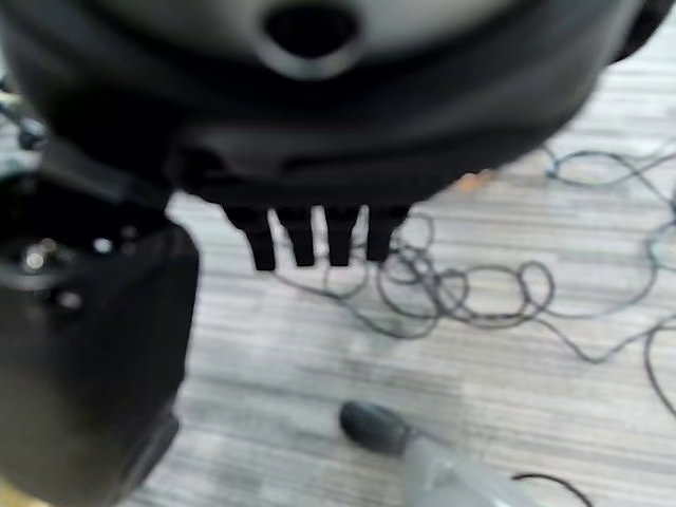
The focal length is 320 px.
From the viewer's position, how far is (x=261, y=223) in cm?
10.6

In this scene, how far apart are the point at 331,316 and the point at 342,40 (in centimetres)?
56.9

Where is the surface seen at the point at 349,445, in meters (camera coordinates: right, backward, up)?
(0.024, -0.512, -0.293)

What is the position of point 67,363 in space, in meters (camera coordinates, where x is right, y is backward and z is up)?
(-0.058, -0.069, -0.022)

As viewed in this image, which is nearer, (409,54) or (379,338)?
(409,54)

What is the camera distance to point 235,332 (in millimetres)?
615

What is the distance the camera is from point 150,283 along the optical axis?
82 millimetres

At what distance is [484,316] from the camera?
54.3 centimetres

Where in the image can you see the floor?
(506, 359)

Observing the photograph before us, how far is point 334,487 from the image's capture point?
0.495 metres

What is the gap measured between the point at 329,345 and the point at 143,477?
474 millimetres

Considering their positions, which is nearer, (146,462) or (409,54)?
(409,54)

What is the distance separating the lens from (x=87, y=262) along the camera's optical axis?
7.1cm

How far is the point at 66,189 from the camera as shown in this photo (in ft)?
0.229

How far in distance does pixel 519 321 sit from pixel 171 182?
58.6cm

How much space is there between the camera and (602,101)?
25.83 inches

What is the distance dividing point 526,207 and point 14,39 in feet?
2.291

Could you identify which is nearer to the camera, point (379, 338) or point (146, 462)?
point (146, 462)
